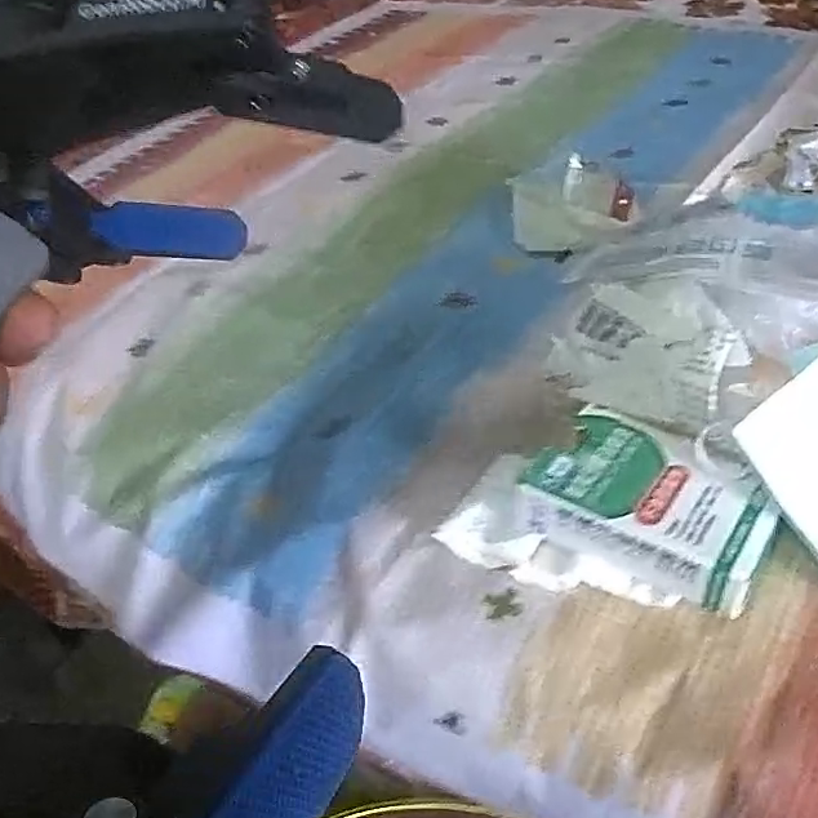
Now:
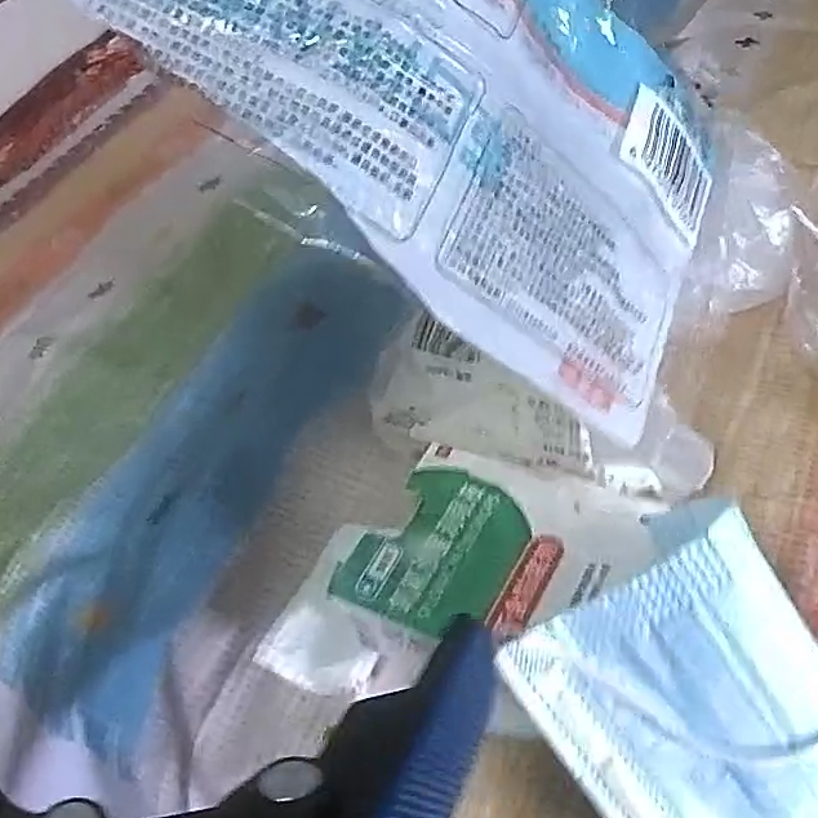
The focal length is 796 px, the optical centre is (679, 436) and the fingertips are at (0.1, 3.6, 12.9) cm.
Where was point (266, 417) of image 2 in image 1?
[428, 370]
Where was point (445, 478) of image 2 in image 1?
[603, 421]
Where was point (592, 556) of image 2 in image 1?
[709, 481]
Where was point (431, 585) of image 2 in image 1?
[596, 485]
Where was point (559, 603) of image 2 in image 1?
[685, 507]
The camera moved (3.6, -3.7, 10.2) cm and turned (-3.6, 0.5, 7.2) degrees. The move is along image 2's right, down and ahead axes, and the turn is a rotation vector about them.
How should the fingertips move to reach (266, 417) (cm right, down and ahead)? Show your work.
In image 1: (428, 370)
Lens distortion: too large to triangulate
Depth ≈ 31.6 cm
Right of the camera ≈ -18.2 cm
Down from the camera ≈ -0.8 cm
From the fingertips = (right, down, depth) − fingertips = (-18.2, -0.8, 31.6) − (0.1, 3.6, 12.9) = (-18.3, -4.4, 18.7) cm
Would the fingertips close on that exact spot? no
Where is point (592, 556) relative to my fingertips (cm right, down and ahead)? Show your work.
In image 1: (709, 481)
Lens distortion: small
Without the rotation = (709, 481) rotated by (3.6, -0.5, -7.2) degrees = (704, 427)
Shift in y = 427 − 556 = -129 px
Pixels from centre = 427 − 436 = -9 px
Depth = (focal length × move down − pixels from centre × move ahead) / shift = (796 × (-3.7) − (-9) × 10.2) / (-129) = (-2945.2 − (-91.8)) / (-129) = -2853.4 / (-129) = 22.1 cm
Right of the camera = (x − centre x) × depth / focal length = (592 − 679) × 22.1 / 796 = -2.4 cm
Down from the camera = (y − centre y) × depth / focal length = (556 − 436) × 22.1 / 796 = 3.3 cm
From the fingertips = (right, down, depth) − fingertips = (-2.4, 3.3, 22.1) − (0.1, 3.6, 12.9) = (-2.5, -0.3, 9.2) cm
Would the fingertips close on that exact spot? no
